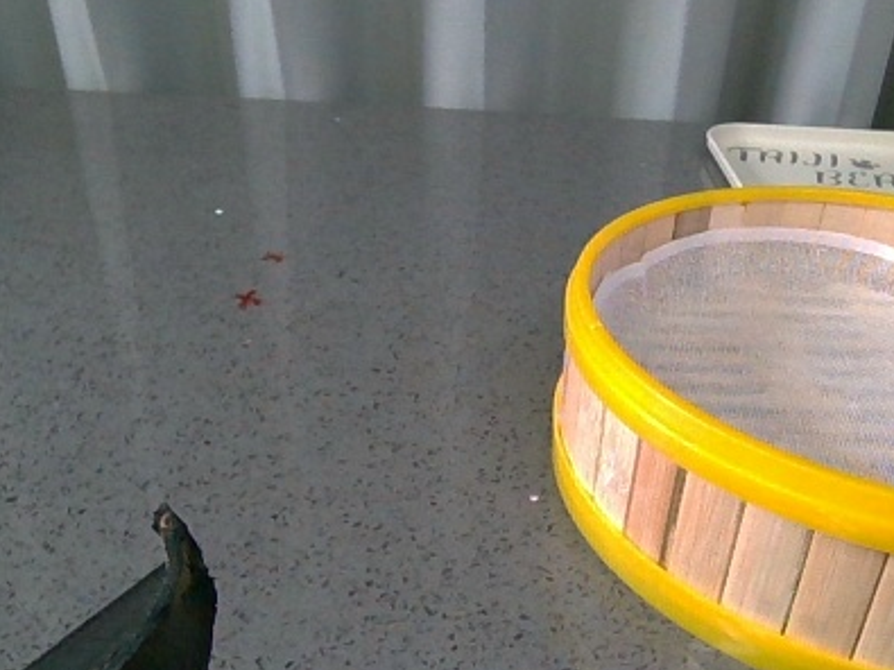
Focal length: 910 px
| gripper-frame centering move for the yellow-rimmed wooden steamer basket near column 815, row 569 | 6.9 cm right and 7.9 cm down |
